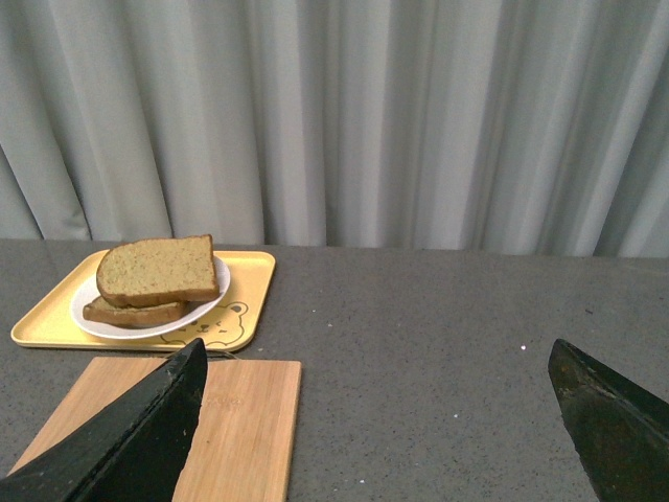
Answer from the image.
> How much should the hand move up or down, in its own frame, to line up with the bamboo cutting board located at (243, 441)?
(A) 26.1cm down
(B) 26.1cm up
A
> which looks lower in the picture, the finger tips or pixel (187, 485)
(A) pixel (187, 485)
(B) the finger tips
A
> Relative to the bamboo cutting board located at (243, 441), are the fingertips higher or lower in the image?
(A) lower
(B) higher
B
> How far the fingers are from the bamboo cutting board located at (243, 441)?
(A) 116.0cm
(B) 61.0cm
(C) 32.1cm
C
